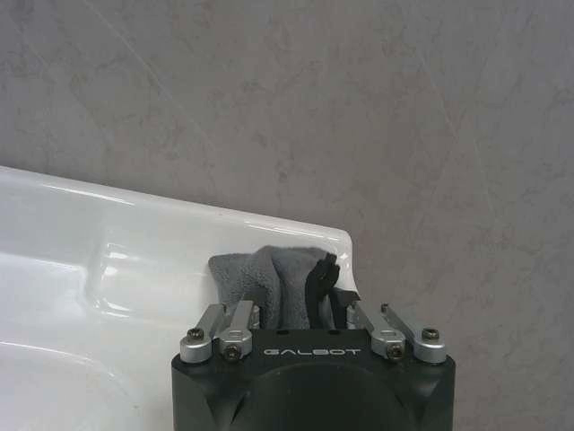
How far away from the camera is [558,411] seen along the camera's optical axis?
50.6cm

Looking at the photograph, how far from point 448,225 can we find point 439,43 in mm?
181

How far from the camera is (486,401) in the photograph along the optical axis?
1.601ft

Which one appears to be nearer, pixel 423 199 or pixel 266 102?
pixel 266 102

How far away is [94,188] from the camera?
0.962 feet

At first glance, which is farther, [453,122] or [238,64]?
[453,122]

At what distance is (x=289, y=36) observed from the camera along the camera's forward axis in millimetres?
285

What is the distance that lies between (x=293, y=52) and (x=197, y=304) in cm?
22.3

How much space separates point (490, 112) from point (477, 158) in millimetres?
44

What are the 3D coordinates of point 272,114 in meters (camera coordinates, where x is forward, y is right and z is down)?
(0.307, -0.008, -0.091)

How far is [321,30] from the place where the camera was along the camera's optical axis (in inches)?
11.25

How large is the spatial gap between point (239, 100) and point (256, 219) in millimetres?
105

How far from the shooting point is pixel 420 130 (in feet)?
1.08

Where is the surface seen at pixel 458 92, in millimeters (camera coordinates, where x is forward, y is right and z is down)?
(320, 163, -116)

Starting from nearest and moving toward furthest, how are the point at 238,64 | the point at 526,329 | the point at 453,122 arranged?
1. the point at 238,64
2. the point at 453,122
3. the point at 526,329

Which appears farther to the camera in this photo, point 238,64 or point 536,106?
point 536,106

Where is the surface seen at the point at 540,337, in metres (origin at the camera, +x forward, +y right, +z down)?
(0.450, 0.337, 0.155)

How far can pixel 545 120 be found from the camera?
338mm

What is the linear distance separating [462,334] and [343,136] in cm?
30.1

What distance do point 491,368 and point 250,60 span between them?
1.590 feet

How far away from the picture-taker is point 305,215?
0.35m

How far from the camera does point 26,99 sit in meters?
0.28

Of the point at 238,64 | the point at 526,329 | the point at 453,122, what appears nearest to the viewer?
the point at 238,64
